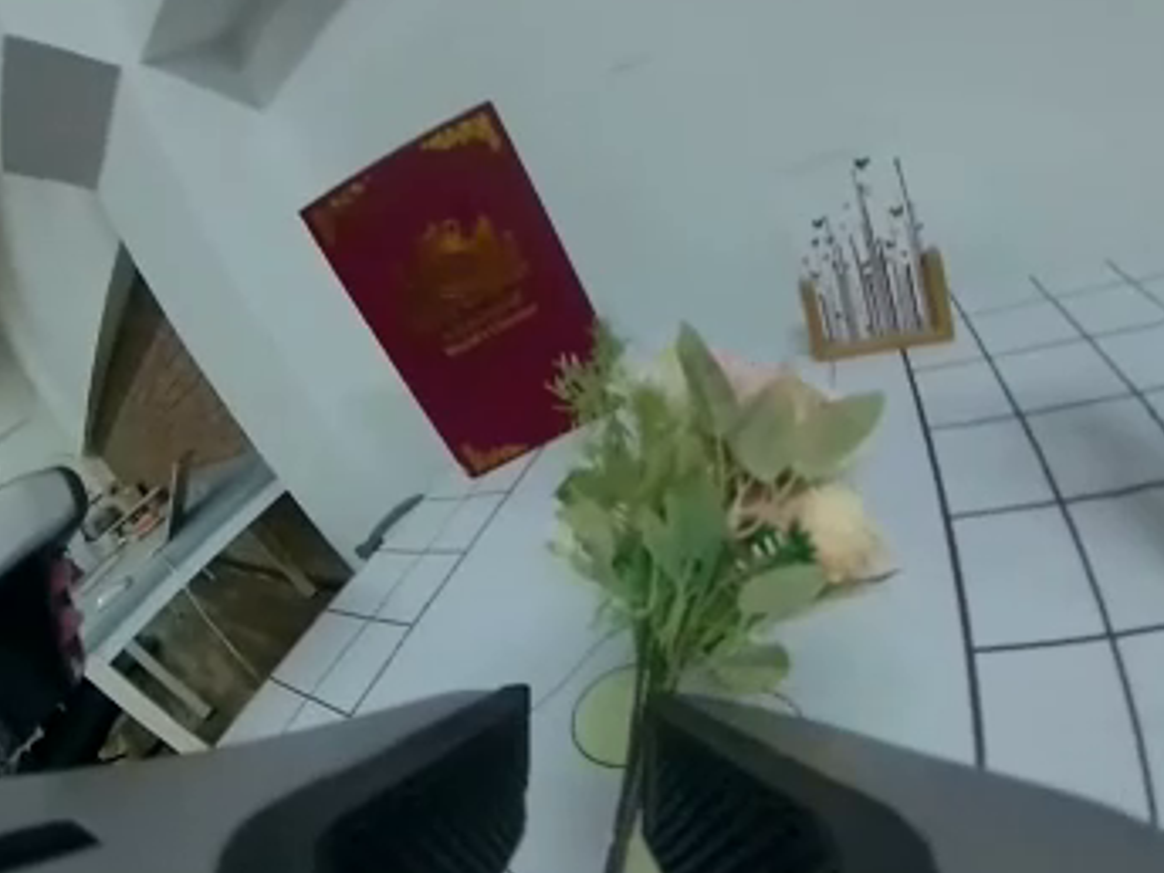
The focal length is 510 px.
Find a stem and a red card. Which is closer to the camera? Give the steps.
Stem: at (627, 807), depth: about 15.6 cm
Red card: at (444, 248), depth: about 37.8 cm
Comparison: 15.6 < 37.8
Answer: stem
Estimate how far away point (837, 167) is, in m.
0.317
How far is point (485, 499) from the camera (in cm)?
41.7
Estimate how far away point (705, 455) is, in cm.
20.2
